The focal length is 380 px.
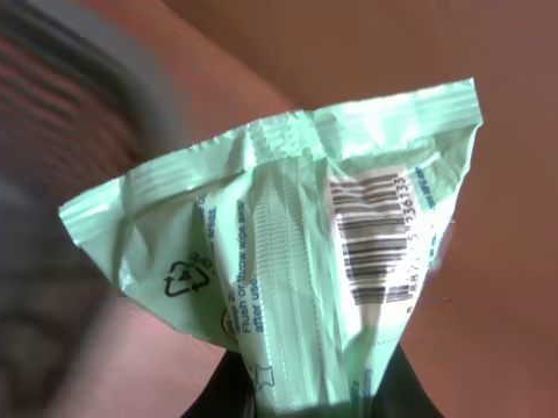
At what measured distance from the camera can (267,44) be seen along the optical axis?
575 millimetres

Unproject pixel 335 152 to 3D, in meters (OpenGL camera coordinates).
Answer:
(0.011, 0.011, -0.071)

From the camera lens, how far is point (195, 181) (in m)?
0.075

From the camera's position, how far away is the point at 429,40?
469 mm

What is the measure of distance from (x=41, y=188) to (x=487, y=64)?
21.40 inches

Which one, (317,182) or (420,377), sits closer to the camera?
(317,182)

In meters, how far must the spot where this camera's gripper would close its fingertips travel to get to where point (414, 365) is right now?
0.642

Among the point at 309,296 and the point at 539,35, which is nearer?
the point at 309,296

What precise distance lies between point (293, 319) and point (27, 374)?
42.2 centimetres

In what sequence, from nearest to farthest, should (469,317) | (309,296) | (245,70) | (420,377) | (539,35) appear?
(309,296) < (539,35) < (245,70) < (420,377) < (469,317)

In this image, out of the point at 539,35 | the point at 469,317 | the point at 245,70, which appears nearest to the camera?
the point at 539,35

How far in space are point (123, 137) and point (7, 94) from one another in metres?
0.119

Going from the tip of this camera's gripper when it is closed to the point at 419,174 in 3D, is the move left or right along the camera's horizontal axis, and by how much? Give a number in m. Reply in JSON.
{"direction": "right", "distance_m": 0.021}

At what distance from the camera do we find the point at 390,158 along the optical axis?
7.1 centimetres

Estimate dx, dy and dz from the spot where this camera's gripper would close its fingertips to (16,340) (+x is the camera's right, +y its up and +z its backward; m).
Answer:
(-0.256, -0.092, -0.280)

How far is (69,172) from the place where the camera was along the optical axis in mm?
434

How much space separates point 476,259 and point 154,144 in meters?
0.703

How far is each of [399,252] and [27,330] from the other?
42.6 centimetres

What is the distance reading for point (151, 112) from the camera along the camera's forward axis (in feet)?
1.641

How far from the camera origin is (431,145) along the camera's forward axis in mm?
73

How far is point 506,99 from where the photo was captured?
501 mm

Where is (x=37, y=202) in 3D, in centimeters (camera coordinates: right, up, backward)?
(-23.7, 0.6, -38.7)

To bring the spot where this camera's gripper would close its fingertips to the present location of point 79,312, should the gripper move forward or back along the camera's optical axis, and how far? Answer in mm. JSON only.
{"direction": "forward", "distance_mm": 315}

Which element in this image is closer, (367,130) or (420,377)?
(367,130)

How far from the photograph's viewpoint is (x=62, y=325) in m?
0.399

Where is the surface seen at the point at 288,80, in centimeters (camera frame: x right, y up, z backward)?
(1.7, 21.0, -61.9)
